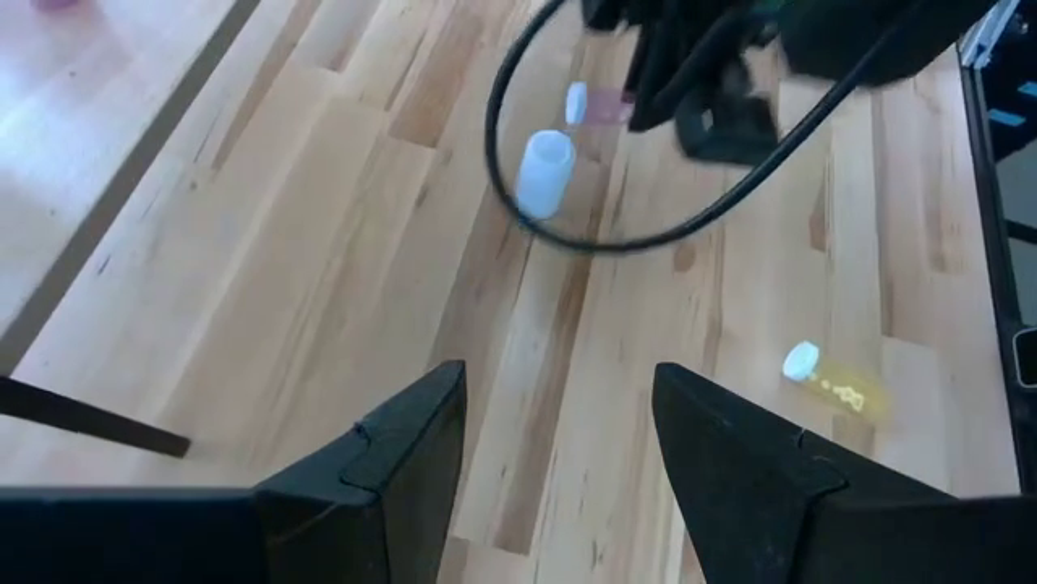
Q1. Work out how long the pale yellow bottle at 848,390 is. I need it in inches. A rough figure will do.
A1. 3 inches.

